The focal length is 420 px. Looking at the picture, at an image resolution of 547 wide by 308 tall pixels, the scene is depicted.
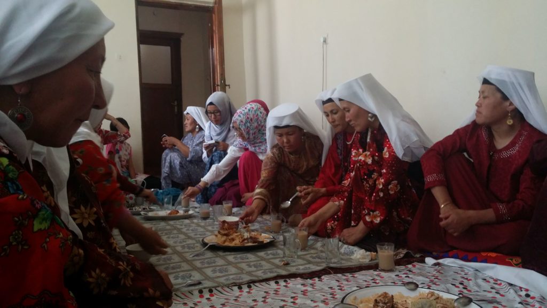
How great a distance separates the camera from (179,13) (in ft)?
24.9

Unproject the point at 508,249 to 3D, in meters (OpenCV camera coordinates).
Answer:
(1.04, 0.42, 1.84)

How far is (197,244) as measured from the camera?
2221 millimetres

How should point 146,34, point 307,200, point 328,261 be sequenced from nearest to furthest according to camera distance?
point 328,261, point 307,200, point 146,34

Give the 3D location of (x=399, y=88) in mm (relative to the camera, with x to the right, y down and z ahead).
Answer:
(892, -462, 2934)

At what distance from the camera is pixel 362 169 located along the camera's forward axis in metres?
2.24

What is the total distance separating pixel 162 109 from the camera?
763 centimetres

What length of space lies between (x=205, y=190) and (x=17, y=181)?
338 centimetres

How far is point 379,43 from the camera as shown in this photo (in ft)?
10.2

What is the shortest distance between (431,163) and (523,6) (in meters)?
0.92

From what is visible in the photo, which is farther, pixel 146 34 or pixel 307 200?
pixel 146 34

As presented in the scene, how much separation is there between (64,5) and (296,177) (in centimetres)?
237

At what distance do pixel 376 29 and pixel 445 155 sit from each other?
1386 millimetres

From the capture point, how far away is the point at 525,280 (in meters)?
1.61

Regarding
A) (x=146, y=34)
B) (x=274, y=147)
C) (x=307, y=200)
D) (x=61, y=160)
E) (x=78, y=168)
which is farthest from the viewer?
(x=146, y=34)

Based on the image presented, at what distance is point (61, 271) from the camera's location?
2.10ft

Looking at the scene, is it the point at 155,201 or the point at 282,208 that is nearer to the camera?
the point at 155,201

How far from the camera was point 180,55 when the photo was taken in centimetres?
770

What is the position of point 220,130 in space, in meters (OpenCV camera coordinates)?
(-0.58, -0.26, 4.57)

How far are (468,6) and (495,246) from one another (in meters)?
1.37

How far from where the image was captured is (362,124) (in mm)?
2367

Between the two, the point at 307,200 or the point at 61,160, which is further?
the point at 307,200

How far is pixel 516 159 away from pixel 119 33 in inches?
202
